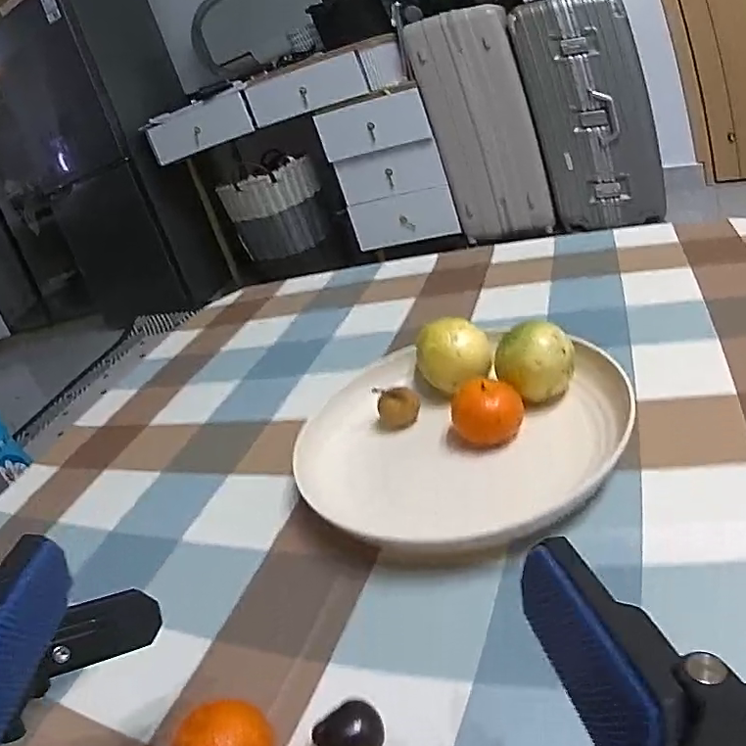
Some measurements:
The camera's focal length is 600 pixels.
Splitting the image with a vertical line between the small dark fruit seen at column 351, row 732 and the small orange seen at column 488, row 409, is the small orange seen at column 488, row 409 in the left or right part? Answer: right
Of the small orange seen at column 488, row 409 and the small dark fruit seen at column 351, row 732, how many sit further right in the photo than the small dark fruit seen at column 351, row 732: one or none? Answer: one
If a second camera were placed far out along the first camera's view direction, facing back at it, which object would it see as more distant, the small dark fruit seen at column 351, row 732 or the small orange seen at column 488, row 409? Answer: the small dark fruit
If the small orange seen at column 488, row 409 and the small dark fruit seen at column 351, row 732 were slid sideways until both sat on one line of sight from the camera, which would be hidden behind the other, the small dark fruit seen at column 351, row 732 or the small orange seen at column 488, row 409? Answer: the small orange
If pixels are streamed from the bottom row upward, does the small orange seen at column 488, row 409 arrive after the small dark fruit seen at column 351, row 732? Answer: yes
